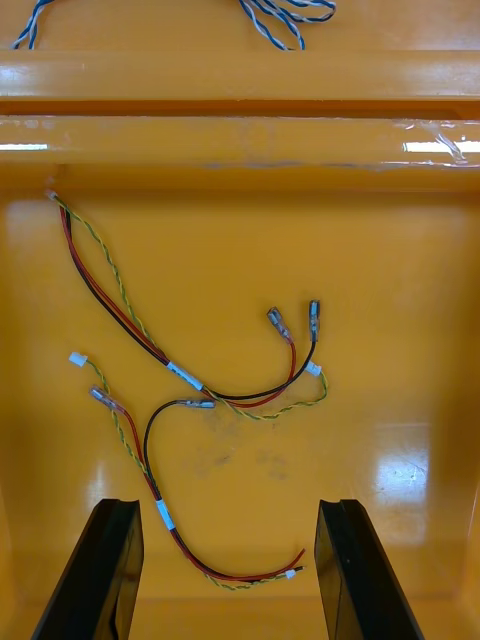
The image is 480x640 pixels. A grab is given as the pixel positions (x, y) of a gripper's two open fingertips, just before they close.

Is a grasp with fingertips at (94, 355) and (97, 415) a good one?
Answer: No

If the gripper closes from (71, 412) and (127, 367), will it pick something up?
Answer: Yes

